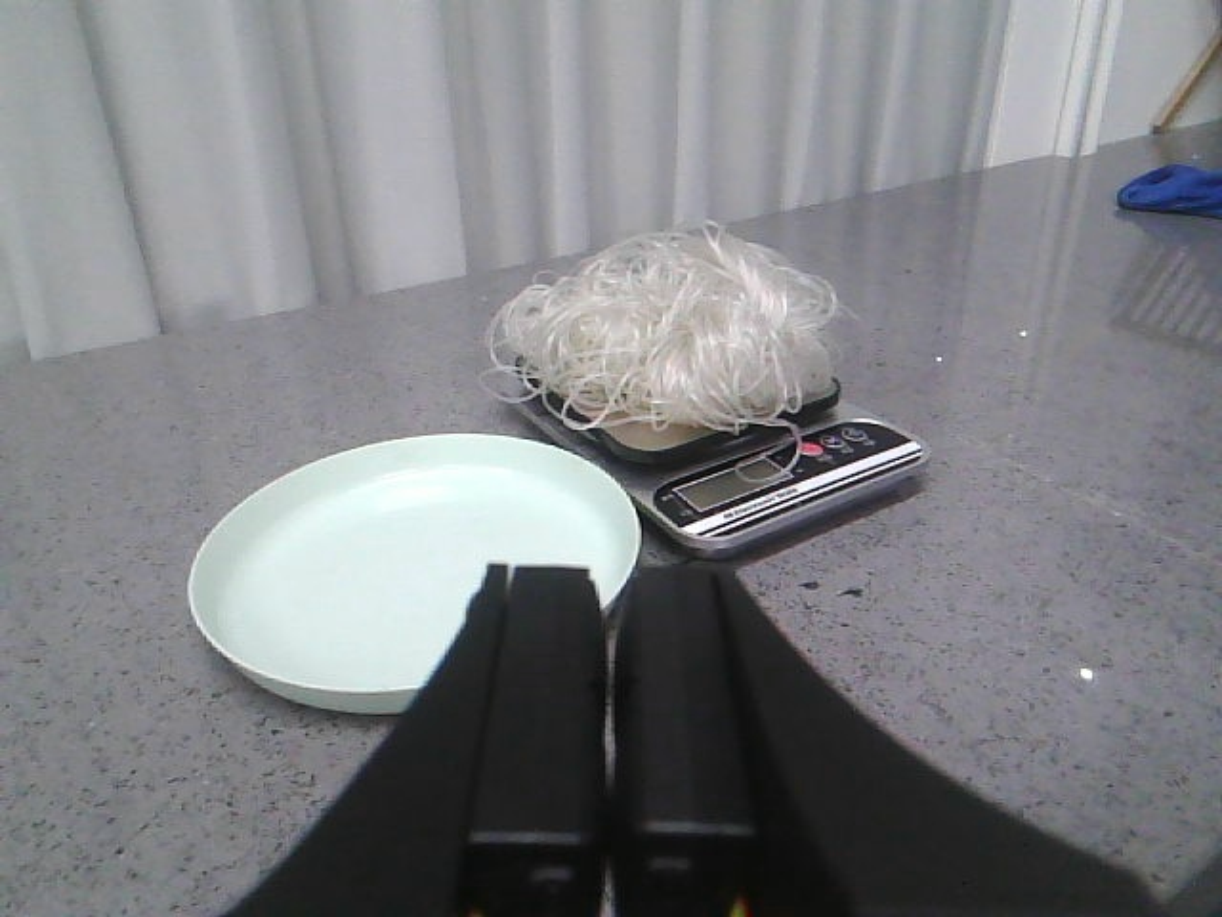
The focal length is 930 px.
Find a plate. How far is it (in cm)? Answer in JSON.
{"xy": [333, 587], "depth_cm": 39.5}
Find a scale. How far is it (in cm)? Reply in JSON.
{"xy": [718, 491], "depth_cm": 42.0}
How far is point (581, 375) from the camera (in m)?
0.464
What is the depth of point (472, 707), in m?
0.085
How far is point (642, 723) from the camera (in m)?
0.087
